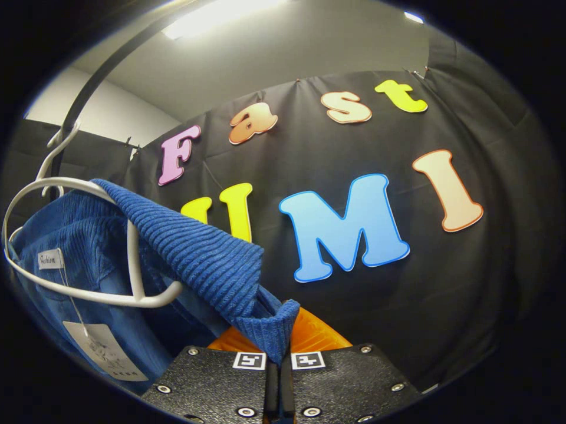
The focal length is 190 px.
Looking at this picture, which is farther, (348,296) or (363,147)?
(363,147)

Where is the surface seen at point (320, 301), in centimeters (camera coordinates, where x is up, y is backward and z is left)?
(-27.8, -45.9, -10.4)

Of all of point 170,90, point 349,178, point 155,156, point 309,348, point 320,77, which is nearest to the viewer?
point 309,348

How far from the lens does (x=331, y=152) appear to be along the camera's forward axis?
57.6 centimetres

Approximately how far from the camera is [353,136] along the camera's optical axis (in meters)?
0.568

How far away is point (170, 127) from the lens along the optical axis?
2.228m

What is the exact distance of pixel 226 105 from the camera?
0.809 m

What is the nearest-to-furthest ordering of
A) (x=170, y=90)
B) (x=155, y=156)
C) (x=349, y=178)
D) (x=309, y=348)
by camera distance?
(x=309, y=348) < (x=349, y=178) < (x=155, y=156) < (x=170, y=90)

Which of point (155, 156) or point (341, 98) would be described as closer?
point (341, 98)

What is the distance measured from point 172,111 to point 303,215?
285.4 centimetres

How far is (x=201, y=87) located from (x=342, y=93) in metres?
2.078

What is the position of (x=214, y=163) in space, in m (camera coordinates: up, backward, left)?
(0.228, -0.716, 0.278)

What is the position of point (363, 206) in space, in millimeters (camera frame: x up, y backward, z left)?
(17, -499, -227)

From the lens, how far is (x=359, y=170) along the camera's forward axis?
53.1 centimetres

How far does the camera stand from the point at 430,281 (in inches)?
14.43

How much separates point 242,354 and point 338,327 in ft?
1.578

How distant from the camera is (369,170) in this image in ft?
1.713

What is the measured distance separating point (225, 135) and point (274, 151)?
27.8cm

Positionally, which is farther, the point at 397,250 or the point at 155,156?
the point at 155,156

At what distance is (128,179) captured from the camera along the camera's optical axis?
85.4 centimetres

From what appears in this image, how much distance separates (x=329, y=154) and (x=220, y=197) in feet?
1.372

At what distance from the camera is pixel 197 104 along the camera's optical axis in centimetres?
202.8

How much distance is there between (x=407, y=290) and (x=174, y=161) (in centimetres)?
111.0
